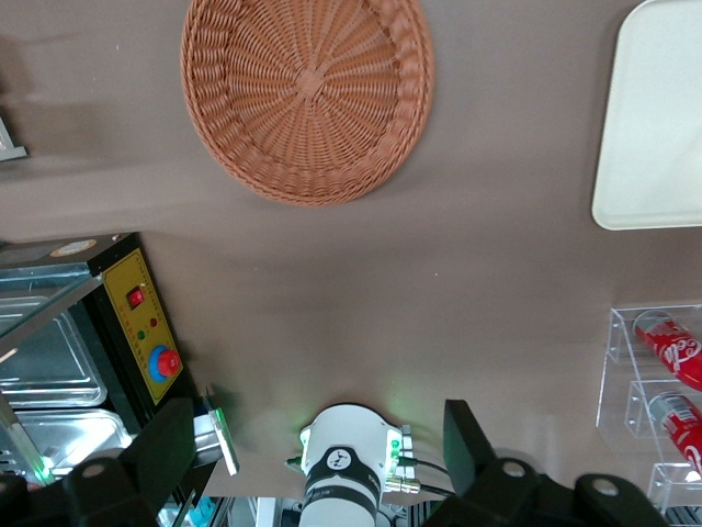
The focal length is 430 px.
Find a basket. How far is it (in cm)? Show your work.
Pixel: (308, 92)
Edge pixels: (188, 103), (430, 103)
Span in pixels = 430 - 188 = 242 px
Physical span ≈ 28.8 cm
Distance from the camera = focal length × physical span / span in pixels = 430 × 28.8 / 242 = 51.2 cm
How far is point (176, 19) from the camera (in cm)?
52.3
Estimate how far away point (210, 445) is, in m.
0.739
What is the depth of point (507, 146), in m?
0.544
